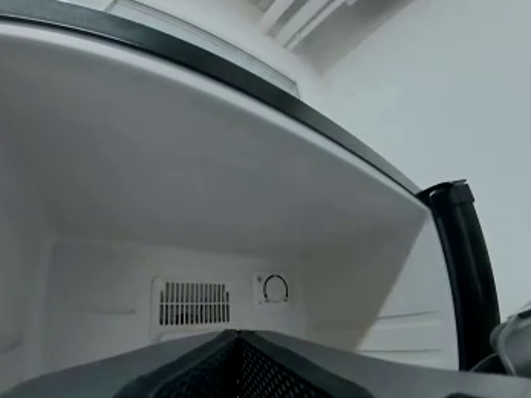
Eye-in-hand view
Q1. I'm about to grab the vent grille. How wide is it? Answer in a sentence.
A1. It measures about 5.0 cm.

Q2. which one closer to camera, the vent grille or the dial? Answer in a sentence.
A2. That's the vent grille.

